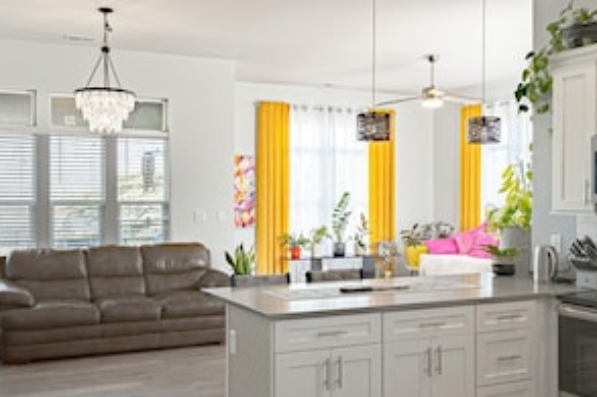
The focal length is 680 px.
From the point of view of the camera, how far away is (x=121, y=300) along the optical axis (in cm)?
644

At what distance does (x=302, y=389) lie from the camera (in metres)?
3.26

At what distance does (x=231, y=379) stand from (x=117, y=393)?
1698mm

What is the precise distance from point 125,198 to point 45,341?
7.17ft

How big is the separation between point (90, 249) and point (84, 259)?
0.17m

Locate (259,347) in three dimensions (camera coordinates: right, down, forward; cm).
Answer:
(-20, 73, 331)

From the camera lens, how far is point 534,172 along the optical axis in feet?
16.4

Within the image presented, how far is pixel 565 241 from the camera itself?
476 centimetres

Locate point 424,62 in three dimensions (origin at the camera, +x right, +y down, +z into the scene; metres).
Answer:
(1.47, -1.59, 8.28)

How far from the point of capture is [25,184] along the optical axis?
23.6ft

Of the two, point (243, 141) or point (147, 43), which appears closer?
point (147, 43)

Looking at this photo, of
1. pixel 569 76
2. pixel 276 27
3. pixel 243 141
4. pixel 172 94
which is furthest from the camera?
pixel 243 141

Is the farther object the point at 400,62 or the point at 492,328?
the point at 400,62

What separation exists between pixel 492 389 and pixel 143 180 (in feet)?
16.5

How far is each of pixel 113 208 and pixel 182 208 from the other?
0.81 m

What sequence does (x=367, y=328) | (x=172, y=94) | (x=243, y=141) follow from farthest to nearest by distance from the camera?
(x=243, y=141)
(x=172, y=94)
(x=367, y=328)

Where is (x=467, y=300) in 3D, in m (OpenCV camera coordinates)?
(0.91, 0.56, 3.75)

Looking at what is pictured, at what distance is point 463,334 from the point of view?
3757 mm

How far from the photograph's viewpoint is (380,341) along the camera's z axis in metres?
3.47

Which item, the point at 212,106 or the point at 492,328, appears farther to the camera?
the point at 212,106

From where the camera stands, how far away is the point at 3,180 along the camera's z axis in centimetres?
710

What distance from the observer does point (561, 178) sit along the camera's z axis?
4.38m

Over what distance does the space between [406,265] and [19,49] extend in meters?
5.16
